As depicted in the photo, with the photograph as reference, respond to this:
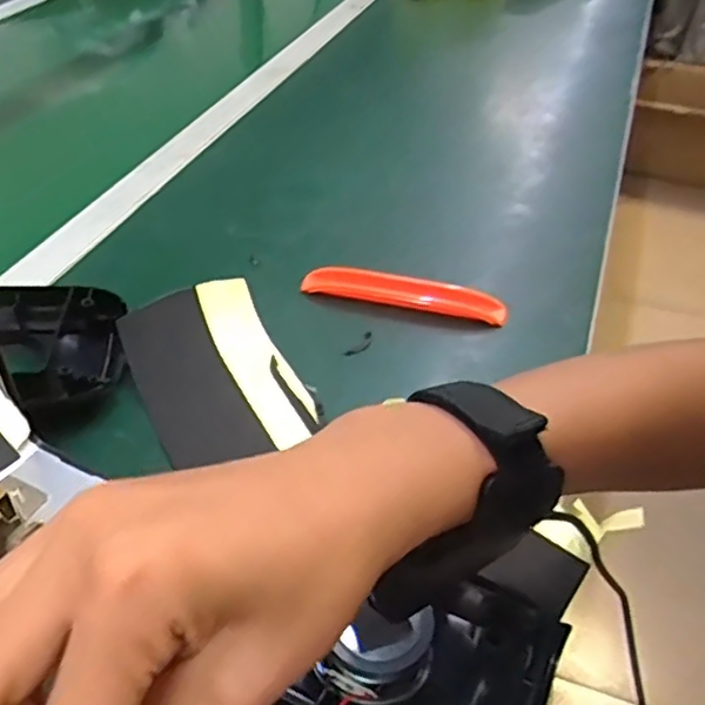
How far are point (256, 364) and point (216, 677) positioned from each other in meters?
0.311

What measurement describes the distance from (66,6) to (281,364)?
1088 mm

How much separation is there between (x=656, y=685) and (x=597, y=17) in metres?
1.023

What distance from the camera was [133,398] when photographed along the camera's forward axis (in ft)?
1.547

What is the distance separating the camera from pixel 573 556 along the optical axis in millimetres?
397

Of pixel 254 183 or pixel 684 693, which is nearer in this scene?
pixel 254 183

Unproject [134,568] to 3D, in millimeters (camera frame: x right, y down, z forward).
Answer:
(-52, 51, 174)

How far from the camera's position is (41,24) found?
124.8 cm

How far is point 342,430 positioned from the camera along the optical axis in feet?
0.814

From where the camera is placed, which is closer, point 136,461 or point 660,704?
point 136,461

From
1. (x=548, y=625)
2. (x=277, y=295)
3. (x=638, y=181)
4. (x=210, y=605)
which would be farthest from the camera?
(x=638, y=181)

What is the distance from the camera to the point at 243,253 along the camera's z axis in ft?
1.988

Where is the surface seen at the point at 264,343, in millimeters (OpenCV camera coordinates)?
(-61, -6, 511)

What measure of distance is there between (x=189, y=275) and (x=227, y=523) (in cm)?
41.8

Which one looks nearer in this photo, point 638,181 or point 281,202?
point 281,202

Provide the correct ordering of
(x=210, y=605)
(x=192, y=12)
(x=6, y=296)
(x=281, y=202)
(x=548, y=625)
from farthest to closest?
(x=192, y=12) → (x=281, y=202) → (x=6, y=296) → (x=548, y=625) → (x=210, y=605)

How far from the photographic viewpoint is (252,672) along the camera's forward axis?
19.9cm

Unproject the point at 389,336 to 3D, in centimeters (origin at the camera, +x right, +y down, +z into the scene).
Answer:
(2.7, -1.1, 52.4)

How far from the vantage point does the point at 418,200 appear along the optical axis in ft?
2.529

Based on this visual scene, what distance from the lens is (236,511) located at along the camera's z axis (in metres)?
0.200

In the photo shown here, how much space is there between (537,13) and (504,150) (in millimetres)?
483

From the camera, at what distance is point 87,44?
4.499ft

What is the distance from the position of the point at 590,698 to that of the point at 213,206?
2.910ft
